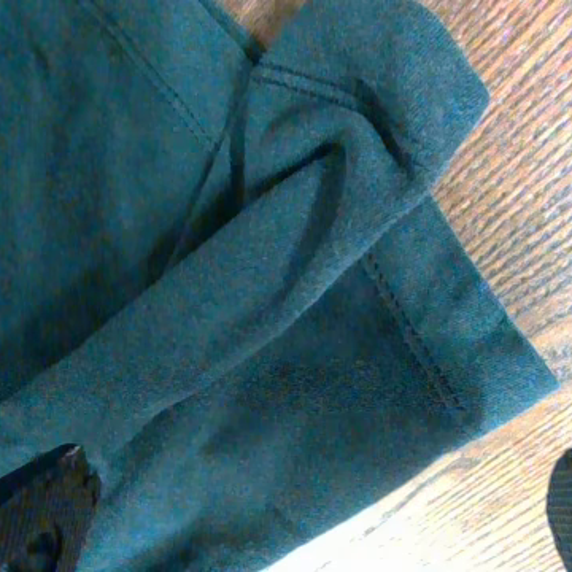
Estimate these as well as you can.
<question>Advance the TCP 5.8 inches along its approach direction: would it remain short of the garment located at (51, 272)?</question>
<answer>No</answer>
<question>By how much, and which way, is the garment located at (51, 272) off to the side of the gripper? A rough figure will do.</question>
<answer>9 centimetres to the left</answer>
